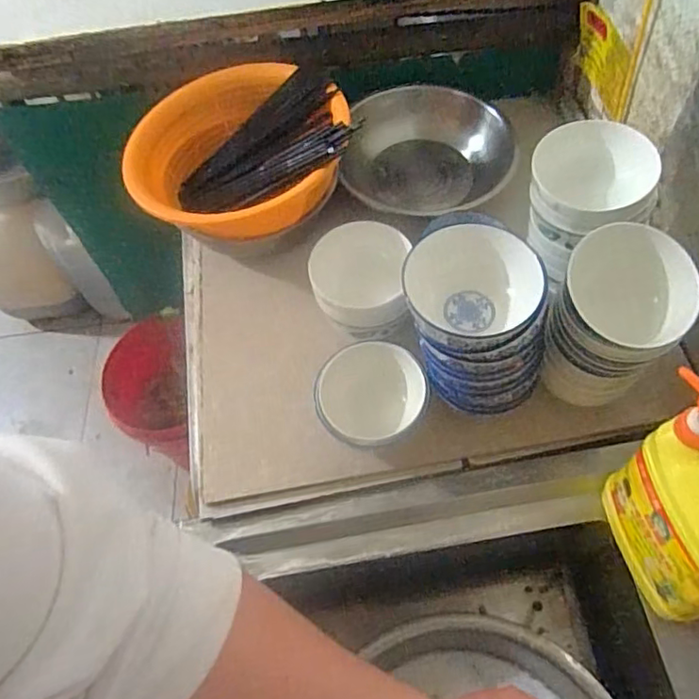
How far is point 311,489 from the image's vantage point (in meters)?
0.689

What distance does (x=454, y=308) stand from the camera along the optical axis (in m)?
0.575

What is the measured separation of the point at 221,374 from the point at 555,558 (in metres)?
0.520

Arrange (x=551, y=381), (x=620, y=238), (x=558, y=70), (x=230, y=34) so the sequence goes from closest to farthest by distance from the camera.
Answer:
1. (x=620, y=238)
2. (x=551, y=381)
3. (x=230, y=34)
4. (x=558, y=70)

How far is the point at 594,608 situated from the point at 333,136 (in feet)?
2.348

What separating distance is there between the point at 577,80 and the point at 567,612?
0.800 meters

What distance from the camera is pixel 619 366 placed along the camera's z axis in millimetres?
563

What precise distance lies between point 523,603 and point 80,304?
1415 millimetres

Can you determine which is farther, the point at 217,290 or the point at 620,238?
the point at 217,290

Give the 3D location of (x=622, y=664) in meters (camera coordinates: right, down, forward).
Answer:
(0.359, 0.407, 0.792)

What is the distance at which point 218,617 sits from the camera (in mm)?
339

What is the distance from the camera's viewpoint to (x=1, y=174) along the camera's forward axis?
1.399 m

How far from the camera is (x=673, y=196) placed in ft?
2.296

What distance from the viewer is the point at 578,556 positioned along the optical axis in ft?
2.709

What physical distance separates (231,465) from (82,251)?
1.030 metres

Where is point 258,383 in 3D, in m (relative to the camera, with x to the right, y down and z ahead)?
(-0.109, 0.038, 0.744)

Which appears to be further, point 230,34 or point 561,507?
point 230,34

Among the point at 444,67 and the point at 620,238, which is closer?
the point at 620,238

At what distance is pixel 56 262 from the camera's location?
60.84 inches

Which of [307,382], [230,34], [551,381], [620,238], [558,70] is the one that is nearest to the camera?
[620,238]

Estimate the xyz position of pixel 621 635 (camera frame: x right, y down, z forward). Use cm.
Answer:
(36.3, 37.4, 80.0)

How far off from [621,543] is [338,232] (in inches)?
18.42

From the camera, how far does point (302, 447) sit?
2.291 feet
